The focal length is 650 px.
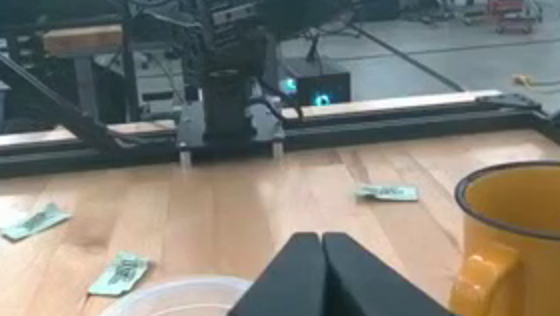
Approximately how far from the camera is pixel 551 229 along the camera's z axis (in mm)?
413

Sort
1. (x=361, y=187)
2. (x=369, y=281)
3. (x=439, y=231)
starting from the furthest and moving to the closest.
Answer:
1. (x=361, y=187)
2. (x=439, y=231)
3. (x=369, y=281)

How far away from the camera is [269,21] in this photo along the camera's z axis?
57.6 centimetres

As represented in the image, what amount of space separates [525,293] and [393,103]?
22.15 inches

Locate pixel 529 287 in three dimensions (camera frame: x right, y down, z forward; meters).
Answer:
(0.128, 0.066, 0.333)

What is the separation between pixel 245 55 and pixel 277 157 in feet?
0.40

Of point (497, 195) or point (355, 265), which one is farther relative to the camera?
point (497, 195)

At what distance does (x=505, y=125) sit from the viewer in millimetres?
787

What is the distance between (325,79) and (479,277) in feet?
8.57

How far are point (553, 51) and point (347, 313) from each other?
4.84m

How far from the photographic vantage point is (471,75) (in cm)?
404.5

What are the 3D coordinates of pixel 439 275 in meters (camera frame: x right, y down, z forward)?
(0.116, 0.086, 0.475)

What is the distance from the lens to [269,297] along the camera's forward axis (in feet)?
0.26

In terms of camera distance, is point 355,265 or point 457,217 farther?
point 457,217

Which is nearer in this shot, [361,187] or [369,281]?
[369,281]

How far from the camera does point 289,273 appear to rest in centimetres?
8.6

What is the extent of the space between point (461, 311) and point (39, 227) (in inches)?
16.62

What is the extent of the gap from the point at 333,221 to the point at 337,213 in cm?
2.0

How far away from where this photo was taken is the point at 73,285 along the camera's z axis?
0.49 metres

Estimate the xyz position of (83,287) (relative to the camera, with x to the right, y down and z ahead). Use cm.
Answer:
(-15.2, 9.9, 49.2)

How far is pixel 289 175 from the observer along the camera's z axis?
2.255ft

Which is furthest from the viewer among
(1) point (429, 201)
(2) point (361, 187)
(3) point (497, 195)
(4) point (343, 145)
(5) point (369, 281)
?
(4) point (343, 145)

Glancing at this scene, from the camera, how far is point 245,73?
0.74 m
